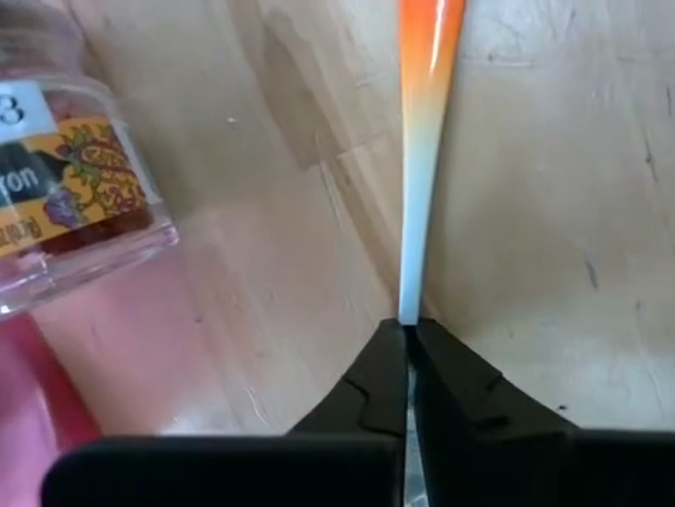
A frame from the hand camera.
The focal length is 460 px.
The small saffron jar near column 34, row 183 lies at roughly 7.7 cm from the camera.
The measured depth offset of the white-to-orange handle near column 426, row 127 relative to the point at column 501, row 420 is 3.5 cm.
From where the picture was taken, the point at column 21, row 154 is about 7.6 cm away.
